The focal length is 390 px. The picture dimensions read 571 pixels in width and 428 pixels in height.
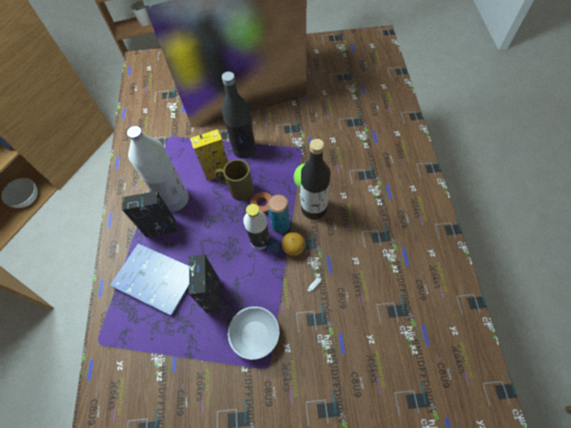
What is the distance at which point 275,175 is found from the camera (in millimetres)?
1201

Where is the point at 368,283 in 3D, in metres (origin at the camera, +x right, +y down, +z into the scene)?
(0.218, 0.185, 1.032)

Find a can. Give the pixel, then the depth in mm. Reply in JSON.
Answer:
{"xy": [279, 213], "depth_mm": 999}

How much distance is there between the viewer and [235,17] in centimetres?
101.5

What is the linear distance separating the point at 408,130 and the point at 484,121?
3.709 feet

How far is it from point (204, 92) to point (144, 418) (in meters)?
0.896

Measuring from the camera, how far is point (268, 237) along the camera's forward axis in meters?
1.058

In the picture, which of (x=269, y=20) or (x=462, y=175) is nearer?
(x=269, y=20)

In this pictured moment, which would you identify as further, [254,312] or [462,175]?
[462,175]

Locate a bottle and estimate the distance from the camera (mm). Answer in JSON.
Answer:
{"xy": [256, 227], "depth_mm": 973}

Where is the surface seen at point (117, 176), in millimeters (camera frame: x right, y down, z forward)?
(-527, -116, 1226)

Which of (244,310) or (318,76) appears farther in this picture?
(318,76)

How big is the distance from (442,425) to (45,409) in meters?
1.505

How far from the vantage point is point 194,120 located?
4.195 ft

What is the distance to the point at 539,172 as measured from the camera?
1964mm

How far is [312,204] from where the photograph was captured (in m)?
1.049

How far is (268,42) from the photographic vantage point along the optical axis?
1.113 metres

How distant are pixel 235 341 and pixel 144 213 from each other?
0.398m

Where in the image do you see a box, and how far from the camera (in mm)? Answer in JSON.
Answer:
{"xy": [149, 214], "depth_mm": 1015}

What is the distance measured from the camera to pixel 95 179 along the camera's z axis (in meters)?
2.062
